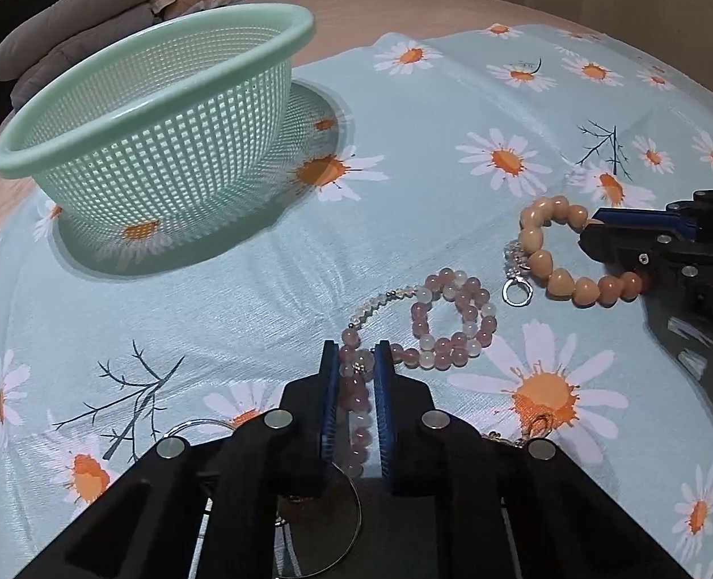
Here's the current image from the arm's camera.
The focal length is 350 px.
how much behind the spot at pixel (x=368, y=457) is the spot at pixel (x=564, y=47)
I need it in cm. No need to be exact.
Answer: Approximately 17 centimetres.
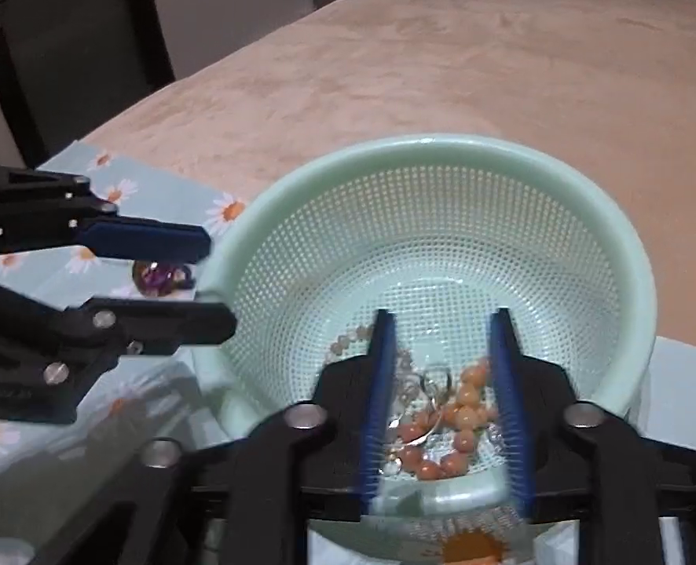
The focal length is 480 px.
how much behind the spot at pixel (x=330, y=400) is the spot at pixel (x=294, y=38)
I need it in cm. No need to be exact.
Answer: Approximately 72 centimetres.
